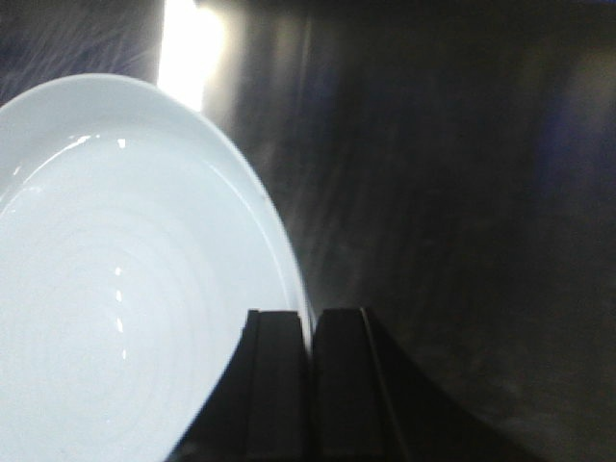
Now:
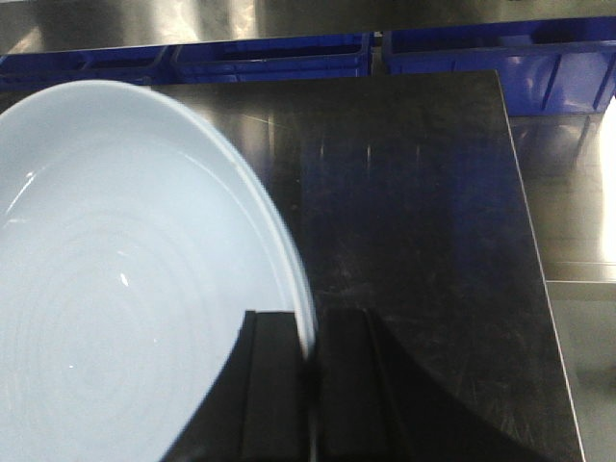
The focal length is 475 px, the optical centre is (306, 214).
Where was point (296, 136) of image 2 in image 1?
[434, 102]
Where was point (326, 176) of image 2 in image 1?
[481, 193]
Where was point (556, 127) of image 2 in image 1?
out of view
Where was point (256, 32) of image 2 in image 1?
out of view
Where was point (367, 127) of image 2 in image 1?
[550, 105]
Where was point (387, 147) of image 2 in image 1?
[583, 154]
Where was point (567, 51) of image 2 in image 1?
out of view
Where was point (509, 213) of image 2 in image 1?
out of view
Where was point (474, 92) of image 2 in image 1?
out of view
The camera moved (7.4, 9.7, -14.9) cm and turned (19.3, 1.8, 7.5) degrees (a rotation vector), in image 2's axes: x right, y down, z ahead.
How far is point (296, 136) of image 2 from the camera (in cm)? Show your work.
Same point in image 1: (434, 102)
Lens distortion: small
With the camera's turn undone = (434, 102) rotated by (-19.3, -1.8, -7.5) degrees = (410, 250)
Parallax in x = 410 − 296 = 114 px
Pixels from centre = 410 − 306 = 104 px
Depth = (focal length × move right − pixels from centre × move ahead) ÷ parallax = (475 × 7.4 − 104 × (-14.9)) ÷ 114 = (3515 − (-1549.6)) ÷ 114 = 5064.6 ÷ 114 = 44.4 cm
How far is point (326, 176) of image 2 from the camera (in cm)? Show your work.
Same point in image 1: (481, 193)
Lens distortion: small
With the camera's turn undone = (481, 193) rotated by (-19.3, -1.8, -7.5) degrees = (476, 333)
Parallax in y = 333 − 176 = 157 px
Pixels from centre = 333 − 214 = 119 px
Depth = (focal length × move down − pixels from centre × move ahead) ÷ parallax = (475 × 9.7 − 119 × (-14.9)) ÷ 157 = (4607.5 − (-1773.1)) ÷ 157 = 6380.6 ÷ 157 = 40.6 cm
